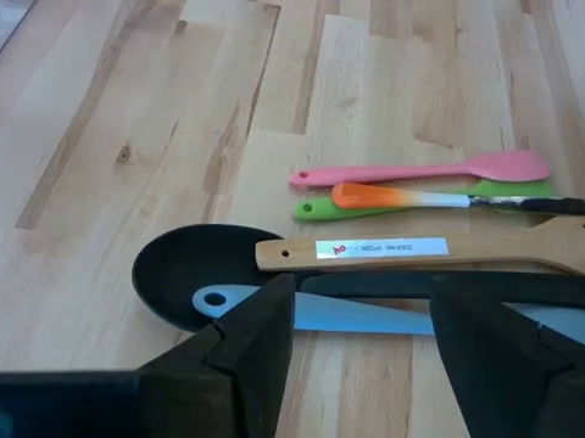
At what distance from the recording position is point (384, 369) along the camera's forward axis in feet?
0.799

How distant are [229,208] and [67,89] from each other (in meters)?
0.172

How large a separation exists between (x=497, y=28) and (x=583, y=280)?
0.972 ft

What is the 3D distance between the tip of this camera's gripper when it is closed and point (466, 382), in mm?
35

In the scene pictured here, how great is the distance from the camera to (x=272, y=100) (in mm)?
343

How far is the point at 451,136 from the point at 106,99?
28.9cm

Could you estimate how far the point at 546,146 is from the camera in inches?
13.02

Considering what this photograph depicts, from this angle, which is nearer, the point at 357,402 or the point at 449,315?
the point at 449,315

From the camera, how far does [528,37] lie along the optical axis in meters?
0.406

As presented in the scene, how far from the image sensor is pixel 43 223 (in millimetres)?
277

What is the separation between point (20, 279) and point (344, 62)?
1.009ft

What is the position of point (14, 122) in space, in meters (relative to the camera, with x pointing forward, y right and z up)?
(0.314, -0.207, 0.073)

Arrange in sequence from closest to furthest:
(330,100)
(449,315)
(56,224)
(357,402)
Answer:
1. (449,315)
2. (357,402)
3. (56,224)
4. (330,100)

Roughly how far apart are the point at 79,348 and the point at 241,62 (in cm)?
26.1

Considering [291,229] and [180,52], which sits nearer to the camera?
[291,229]

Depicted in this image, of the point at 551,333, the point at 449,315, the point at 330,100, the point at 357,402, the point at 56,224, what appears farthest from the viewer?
the point at 330,100

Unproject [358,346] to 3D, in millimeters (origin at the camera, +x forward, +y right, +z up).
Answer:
(249, 43, -82)

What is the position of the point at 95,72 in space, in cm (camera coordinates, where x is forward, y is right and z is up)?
(34.4, -16.3, 12.3)

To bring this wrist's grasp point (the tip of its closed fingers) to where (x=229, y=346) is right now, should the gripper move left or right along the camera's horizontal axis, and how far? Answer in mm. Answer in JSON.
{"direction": "left", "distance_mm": 31}

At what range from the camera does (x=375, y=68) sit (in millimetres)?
371

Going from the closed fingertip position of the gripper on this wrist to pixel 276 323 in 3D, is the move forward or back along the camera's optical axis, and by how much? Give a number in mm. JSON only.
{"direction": "back", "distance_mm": 26}

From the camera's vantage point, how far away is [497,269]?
27.3 cm

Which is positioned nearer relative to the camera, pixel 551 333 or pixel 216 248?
pixel 551 333

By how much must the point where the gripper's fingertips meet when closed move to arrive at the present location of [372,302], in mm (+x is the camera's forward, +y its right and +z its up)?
(149, 33, -35)

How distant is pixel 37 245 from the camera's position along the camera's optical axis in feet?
0.882

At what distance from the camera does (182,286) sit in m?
0.237

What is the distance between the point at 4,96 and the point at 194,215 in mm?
184
